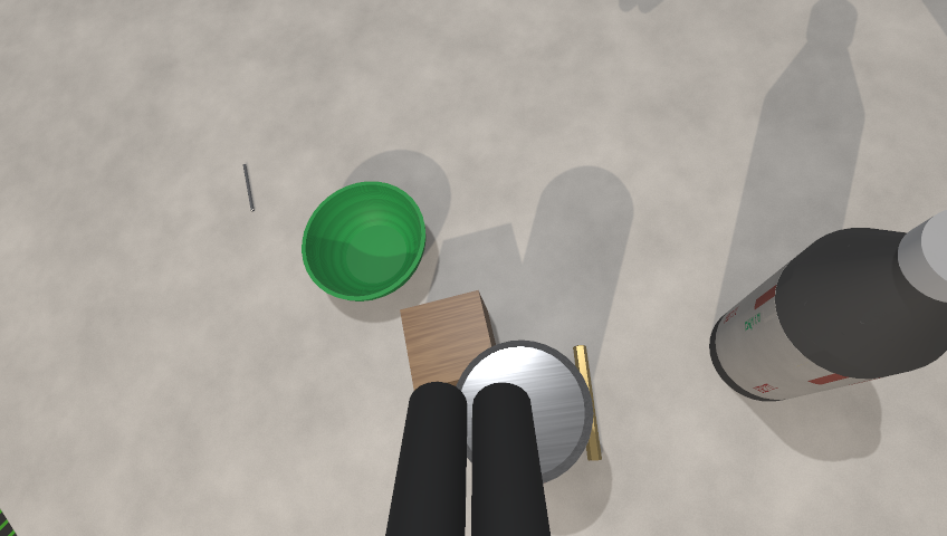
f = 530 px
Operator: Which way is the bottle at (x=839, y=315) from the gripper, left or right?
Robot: Right.
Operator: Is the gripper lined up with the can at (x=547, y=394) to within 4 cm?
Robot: No.
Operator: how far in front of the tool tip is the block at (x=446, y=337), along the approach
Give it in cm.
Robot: Approx. 18.8 cm.
